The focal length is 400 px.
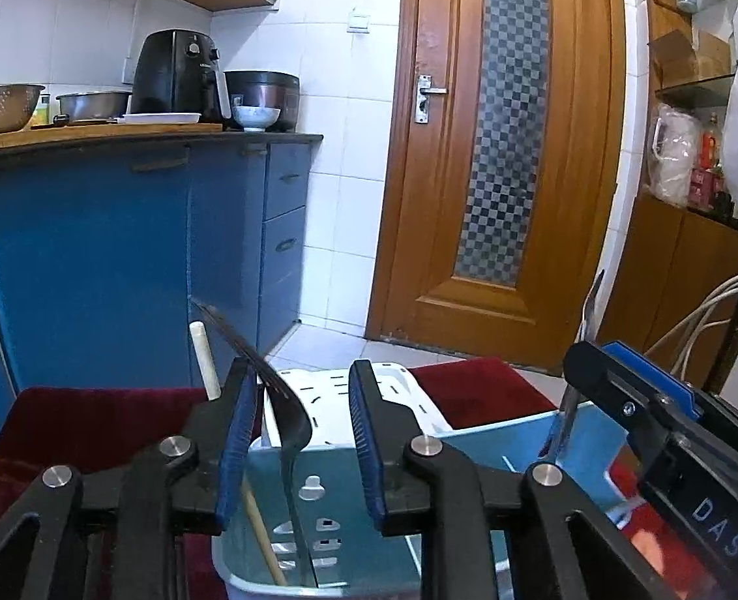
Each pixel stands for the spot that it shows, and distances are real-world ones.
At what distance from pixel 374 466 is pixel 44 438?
1.100ft

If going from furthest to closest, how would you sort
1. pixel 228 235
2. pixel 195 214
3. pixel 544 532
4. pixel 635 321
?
pixel 635 321 > pixel 228 235 > pixel 195 214 > pixel 544 532

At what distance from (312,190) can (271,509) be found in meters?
1.472

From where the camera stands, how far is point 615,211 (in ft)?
4.254

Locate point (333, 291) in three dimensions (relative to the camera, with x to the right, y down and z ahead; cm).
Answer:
(-14.7, -3.4, 165.7)

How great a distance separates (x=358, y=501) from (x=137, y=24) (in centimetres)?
145.6

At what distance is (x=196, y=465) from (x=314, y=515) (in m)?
0.106

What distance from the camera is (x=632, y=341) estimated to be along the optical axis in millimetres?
1068

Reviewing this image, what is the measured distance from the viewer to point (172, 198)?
702 mm

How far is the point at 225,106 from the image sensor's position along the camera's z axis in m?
0.944

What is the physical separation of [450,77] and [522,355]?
1.114 metres

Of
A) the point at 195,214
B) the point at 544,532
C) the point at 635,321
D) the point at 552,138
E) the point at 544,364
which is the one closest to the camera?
the point at 544,532

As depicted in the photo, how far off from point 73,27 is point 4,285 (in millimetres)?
885

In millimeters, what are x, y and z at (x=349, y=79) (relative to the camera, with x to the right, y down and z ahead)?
(-50, -812, 1329)

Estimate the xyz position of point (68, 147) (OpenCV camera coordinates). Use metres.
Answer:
(-0.414, -0.211, 0.412)

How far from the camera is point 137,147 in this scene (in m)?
0.564

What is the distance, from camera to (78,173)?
0.452m

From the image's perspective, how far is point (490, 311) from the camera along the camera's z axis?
5.080 feet

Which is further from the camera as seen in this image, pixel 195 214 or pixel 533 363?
pixel 533 363

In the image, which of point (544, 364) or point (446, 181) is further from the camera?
point (544, 364)

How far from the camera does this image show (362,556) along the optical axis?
17.7 centimetres

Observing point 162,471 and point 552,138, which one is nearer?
point 162,471

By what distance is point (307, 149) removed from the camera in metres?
1.382
